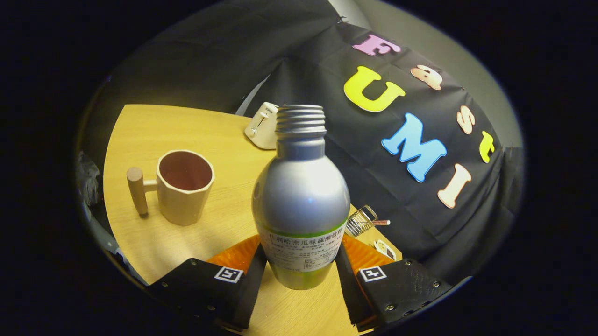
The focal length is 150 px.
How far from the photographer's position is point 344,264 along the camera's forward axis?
91 millimetres

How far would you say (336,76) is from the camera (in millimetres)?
701

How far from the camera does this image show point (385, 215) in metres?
0.687

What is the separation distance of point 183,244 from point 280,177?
0.795 feet

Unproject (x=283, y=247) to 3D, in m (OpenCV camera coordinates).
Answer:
(-0.012, 0.051, 0.083)

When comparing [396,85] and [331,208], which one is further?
[396,85]

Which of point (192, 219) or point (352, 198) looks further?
point (352, 198)

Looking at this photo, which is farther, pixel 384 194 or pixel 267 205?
pixel 384 194

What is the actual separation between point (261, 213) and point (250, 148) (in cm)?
51.0

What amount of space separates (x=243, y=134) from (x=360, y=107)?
59.6 centimetres

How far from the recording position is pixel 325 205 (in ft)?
0.248

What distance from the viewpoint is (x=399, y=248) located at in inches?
25.72

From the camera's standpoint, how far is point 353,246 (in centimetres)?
11.1

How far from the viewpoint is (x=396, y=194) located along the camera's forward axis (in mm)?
661

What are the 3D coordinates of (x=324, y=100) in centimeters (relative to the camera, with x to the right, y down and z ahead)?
(12.0, -47.2, 75.0)

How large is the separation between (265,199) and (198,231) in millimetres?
228

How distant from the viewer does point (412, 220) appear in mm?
626
